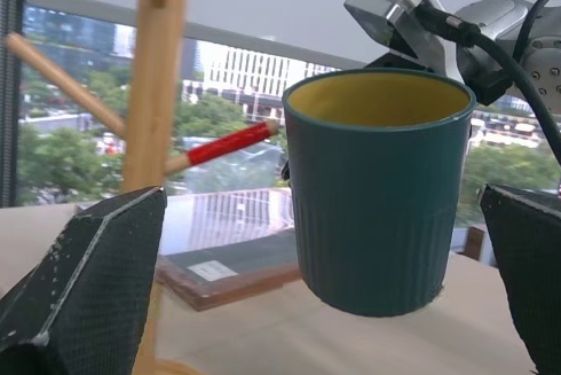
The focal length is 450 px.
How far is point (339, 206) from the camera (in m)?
0.179
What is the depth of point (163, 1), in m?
0.191
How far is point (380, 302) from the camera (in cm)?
19.3
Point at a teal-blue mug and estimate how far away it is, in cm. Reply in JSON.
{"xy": [378, 137], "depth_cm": 16.2}
